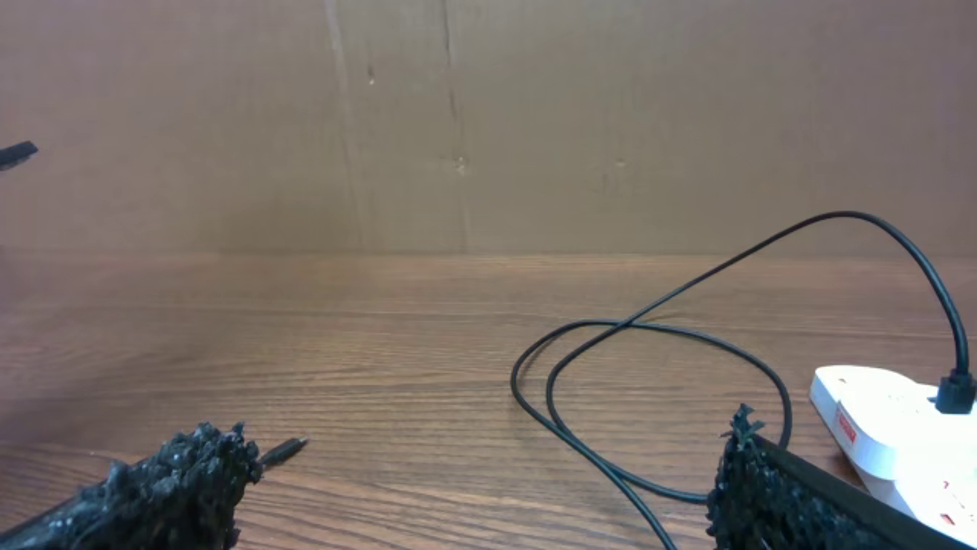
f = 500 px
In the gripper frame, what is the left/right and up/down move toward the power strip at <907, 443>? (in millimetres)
219 mm right, then 115 mm down
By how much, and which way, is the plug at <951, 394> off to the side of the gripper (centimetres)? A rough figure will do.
24 cm right
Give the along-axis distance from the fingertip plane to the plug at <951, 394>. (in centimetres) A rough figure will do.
around 14 cm
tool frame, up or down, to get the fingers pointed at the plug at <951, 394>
down
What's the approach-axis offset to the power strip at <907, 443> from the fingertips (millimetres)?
around 125 mm
